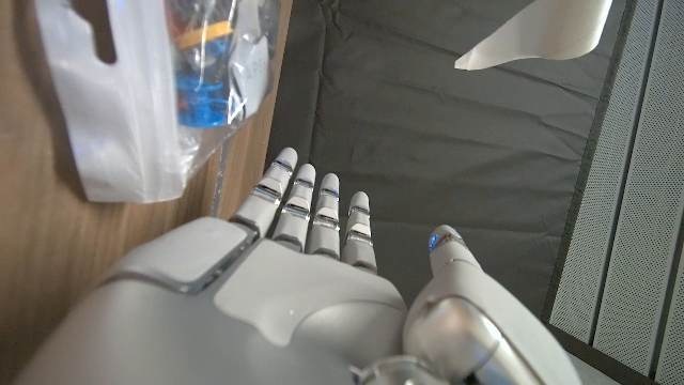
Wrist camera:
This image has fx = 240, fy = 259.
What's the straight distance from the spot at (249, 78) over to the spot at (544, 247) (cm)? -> 85.4 cm
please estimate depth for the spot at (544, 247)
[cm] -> 68.0 cm
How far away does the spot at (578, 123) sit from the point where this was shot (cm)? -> 64.6 cm
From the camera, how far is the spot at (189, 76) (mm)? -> 89 mm
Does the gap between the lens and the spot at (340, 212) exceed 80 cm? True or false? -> false
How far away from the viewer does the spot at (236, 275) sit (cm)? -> 6.3 cm
